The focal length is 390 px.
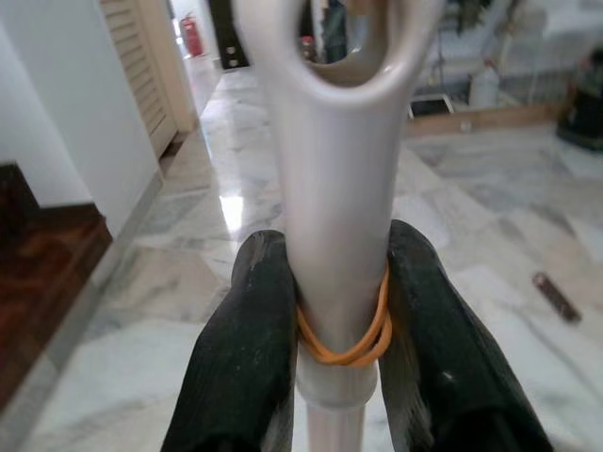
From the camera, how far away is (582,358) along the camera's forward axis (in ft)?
2.895

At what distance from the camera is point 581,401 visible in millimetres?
821

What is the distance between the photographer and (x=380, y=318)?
74 mm

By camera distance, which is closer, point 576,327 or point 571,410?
point 571,410

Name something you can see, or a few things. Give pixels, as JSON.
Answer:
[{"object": "broom handle", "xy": [330, 188]}]

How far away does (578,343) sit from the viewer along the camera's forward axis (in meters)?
0.908

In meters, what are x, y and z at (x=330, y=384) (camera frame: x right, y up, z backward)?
(0.006, -0.039, -0.093)

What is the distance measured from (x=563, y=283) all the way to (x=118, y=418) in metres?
1.183

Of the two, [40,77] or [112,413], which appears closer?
[112,413]

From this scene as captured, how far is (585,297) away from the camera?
1006mm

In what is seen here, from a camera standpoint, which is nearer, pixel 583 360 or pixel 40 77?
pixel 583 360

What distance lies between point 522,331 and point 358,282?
1.051m

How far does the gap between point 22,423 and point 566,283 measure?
139.0 cm

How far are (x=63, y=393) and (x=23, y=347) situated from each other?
156 millimetres

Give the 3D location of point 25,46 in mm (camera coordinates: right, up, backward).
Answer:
(-715, 457, -991)

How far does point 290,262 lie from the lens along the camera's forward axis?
7.6cm

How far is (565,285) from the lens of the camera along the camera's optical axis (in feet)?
3.417

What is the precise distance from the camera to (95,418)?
883mm
